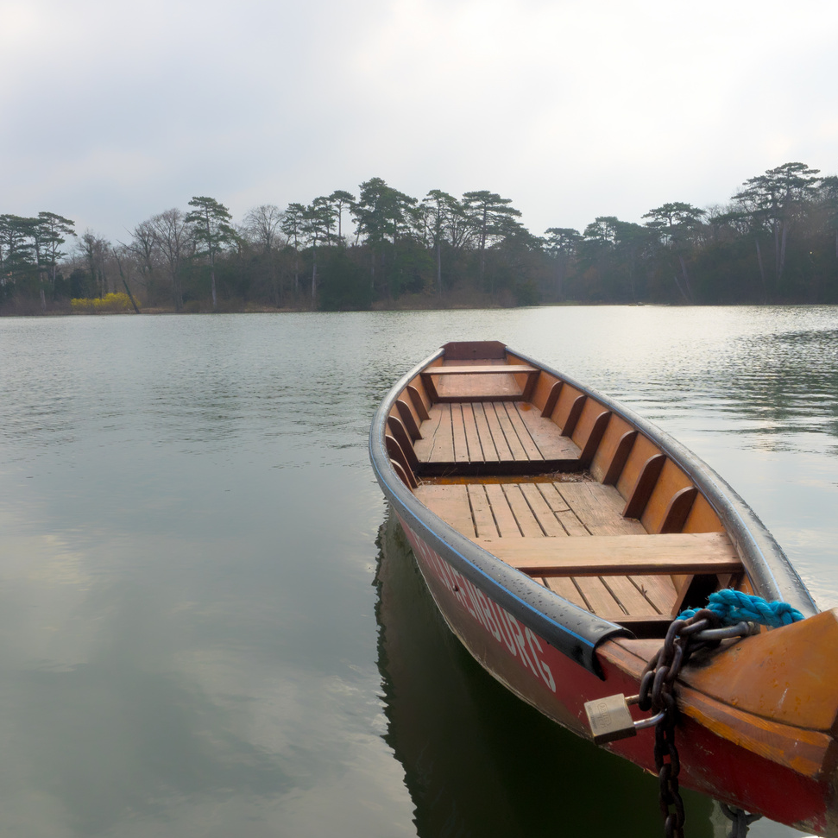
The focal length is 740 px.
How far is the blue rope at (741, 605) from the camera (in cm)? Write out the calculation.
Edge pixels: (686, 609), (792, 623)
Real span ≈ 25.0 cm
Span in the image = √((792 - 686)² + (623 - 609)²) = 107 px
Distance = focal length × real span / span in the image = 740 × 25.0 / 107 = 172.9 cm
